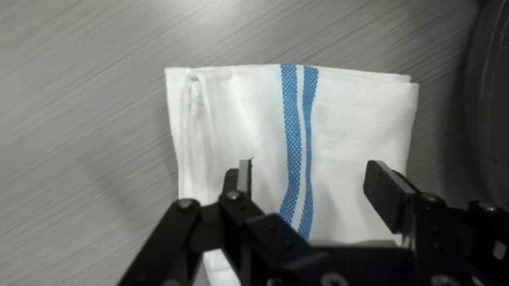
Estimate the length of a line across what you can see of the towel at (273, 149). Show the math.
Real size ≈ 15.6 cm
Opposite edges: (173, 140), (405, 163)
Size in pixels = √((405 - 173)² + (163 - 140)²) = 233 px
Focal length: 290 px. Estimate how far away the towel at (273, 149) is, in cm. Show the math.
Distance from the camera = focal length · real size / size in pixels = 290 · 15.6 / 233 = 19.4 cm
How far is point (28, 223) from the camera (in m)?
0.235
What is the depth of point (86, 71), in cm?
21.1
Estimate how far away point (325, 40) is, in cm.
20.2
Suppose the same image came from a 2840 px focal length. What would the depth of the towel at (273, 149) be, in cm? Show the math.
Distance from the camera = focal length · real size / size in pixels = 2840 · 15.6 / 233 = 190.1 cm
